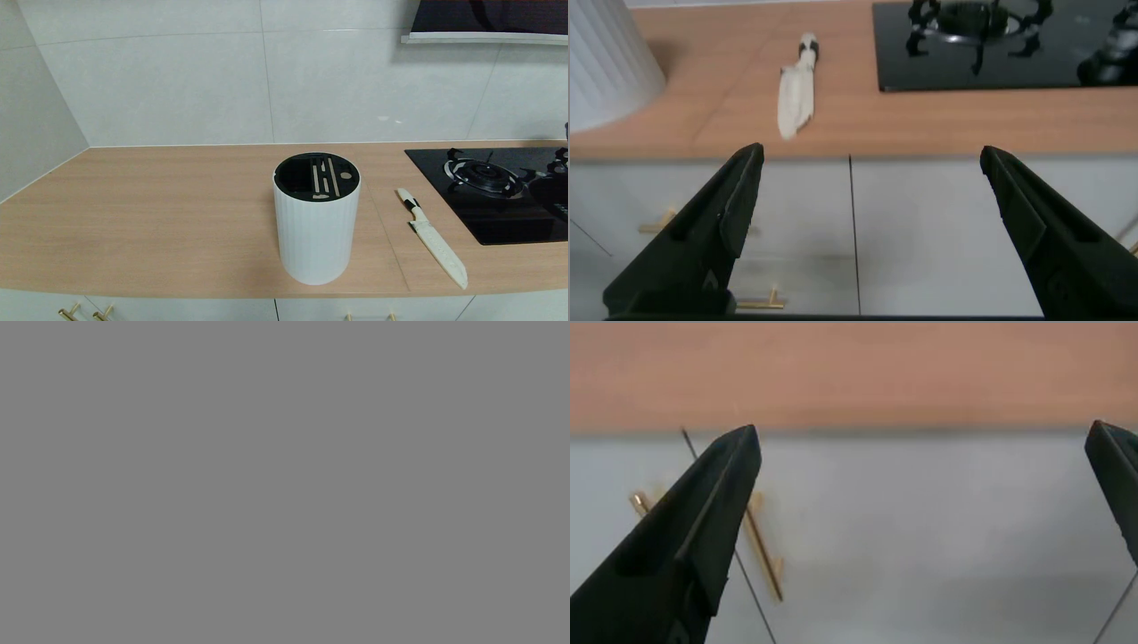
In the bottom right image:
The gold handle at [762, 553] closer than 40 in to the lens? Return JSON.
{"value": true}
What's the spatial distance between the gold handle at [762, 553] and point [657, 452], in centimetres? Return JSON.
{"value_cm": 13.2}
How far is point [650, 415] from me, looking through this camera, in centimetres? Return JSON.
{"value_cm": 30.2}
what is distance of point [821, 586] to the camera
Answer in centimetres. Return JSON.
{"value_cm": 45.6}
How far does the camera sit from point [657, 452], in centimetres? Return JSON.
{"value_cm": 31.5}
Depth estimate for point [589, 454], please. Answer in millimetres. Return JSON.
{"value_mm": 321}
